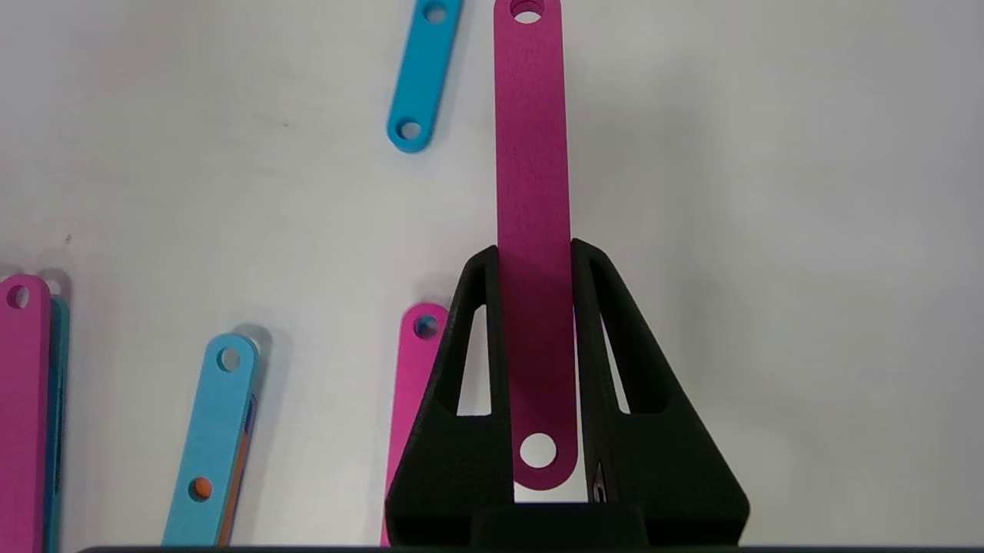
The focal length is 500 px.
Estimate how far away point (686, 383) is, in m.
0.192
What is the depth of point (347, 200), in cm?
20.6
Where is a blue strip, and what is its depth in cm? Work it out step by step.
Location: (418, 93)
Edges: (400, 68), (444, 78)
Apparent size = sqrt((444 - 400)^2 + (78 - 68)^2) = 45 px
True size ≈ 1.8 cm
Depth = focal length * true size / apparent size = 500 * 1.8 / 45 = 20.0 cm
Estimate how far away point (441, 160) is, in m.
0.205
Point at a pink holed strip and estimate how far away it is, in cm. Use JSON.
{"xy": [425, 317], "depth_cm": 19.0}
